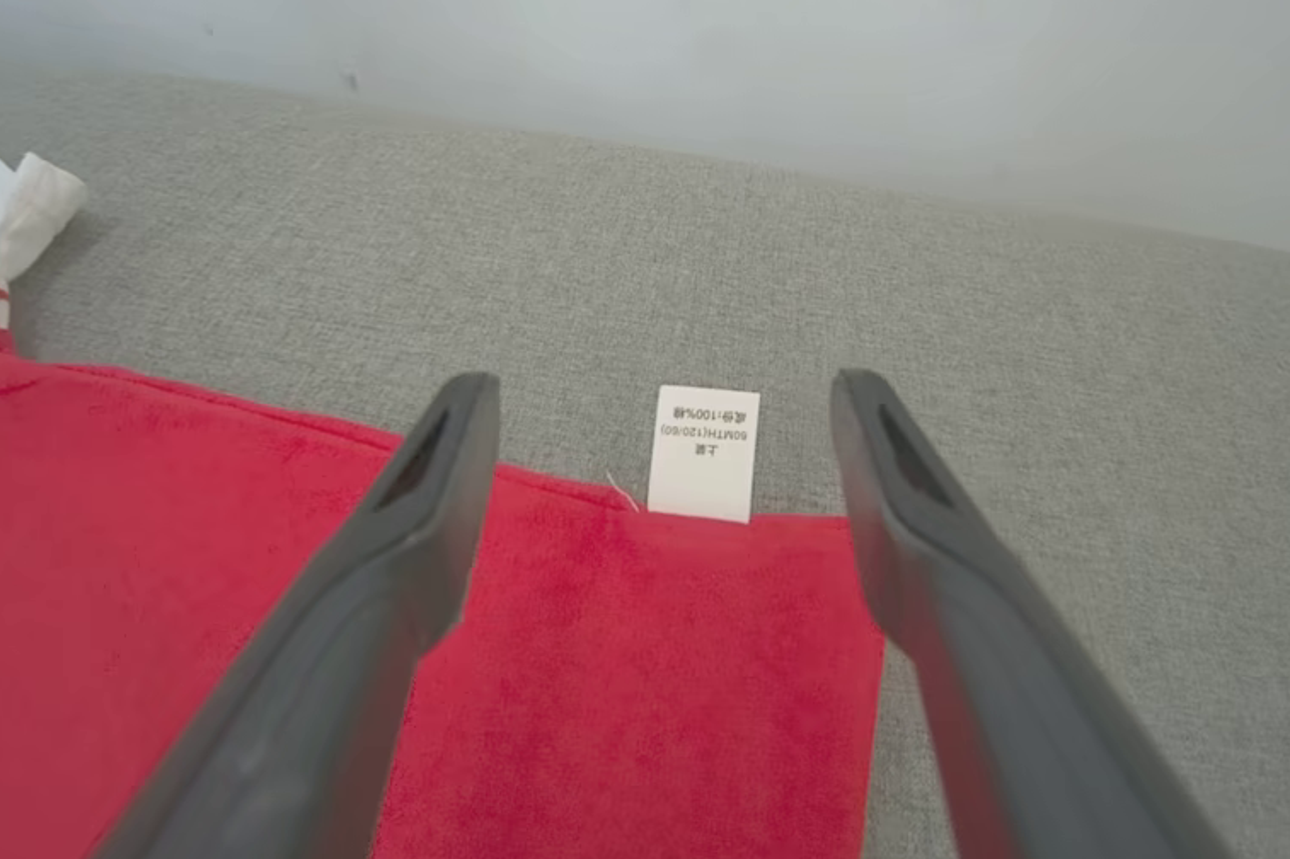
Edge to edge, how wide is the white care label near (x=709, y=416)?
approx. 2.5 centimetres

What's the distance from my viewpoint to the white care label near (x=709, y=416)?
approx. 20.8 centimetres

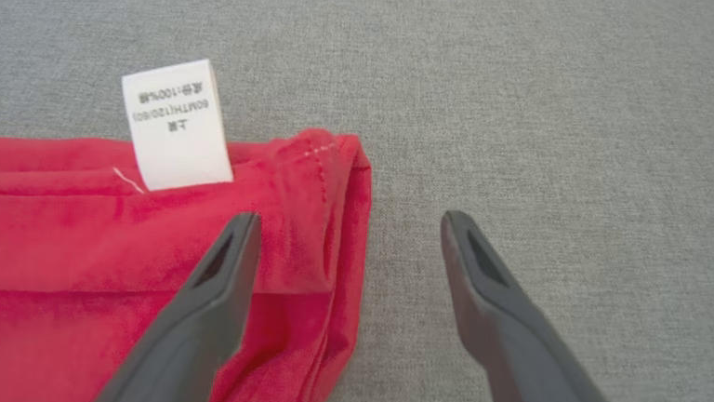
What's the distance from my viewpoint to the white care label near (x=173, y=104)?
approx. 12.1 centimetres

